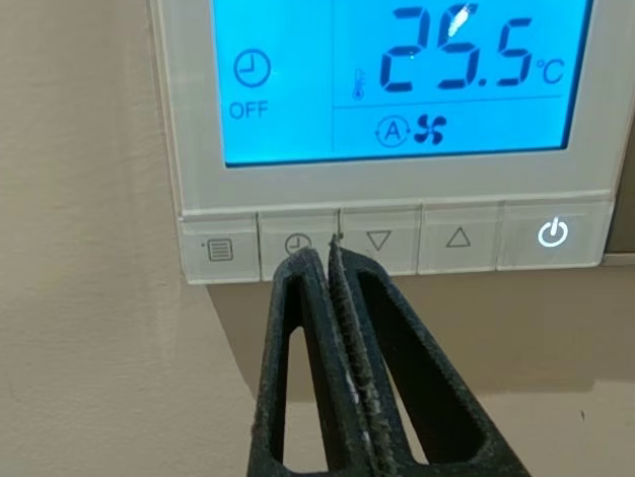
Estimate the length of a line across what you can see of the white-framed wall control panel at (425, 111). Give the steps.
Actual size ≈ 8.1 cm
Edges: (168, 111), (632, 111)
Size in the image = 632 - 168 = 464 px
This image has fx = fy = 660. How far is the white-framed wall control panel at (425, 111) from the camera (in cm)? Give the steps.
Depth = focal length * actual size / size in the image = 660 * 8.1 / 464 = 11.5 cm
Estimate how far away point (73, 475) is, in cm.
18.0
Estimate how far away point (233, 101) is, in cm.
11.4
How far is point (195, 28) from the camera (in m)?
0.108
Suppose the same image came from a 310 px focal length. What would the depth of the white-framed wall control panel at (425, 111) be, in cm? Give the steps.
Depth = focal length * actual size / size in the image = 310 * 8.1 / 464 = 5.4 cm
